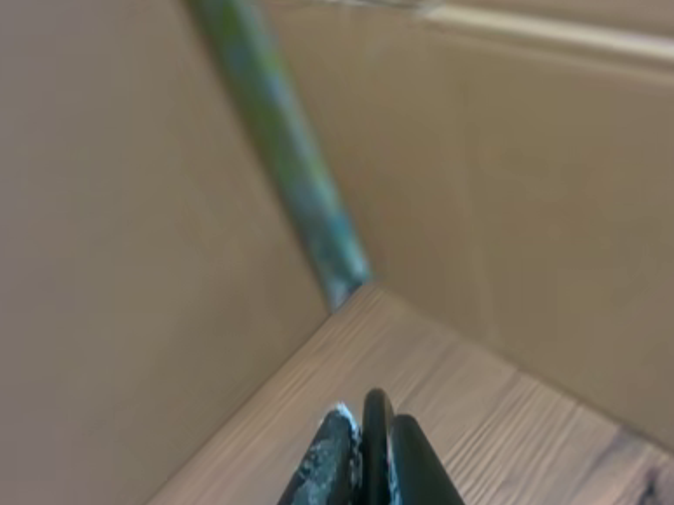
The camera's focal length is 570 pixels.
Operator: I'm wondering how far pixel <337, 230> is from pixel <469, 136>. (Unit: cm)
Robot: 33.2 centimetres
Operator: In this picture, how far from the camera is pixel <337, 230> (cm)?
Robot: 73.9 centimetres
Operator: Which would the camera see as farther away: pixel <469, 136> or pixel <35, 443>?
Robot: pixel <35, 443>
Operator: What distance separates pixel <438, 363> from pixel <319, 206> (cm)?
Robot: 24.2 centimetres
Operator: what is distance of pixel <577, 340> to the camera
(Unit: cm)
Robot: 51.8 centimetres
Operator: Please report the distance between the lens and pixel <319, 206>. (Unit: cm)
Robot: 70.0 centimetres
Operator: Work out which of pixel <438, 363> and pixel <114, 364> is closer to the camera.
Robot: pixel <114, 364>
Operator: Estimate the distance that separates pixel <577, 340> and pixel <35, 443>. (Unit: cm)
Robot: 51.7 centimetres
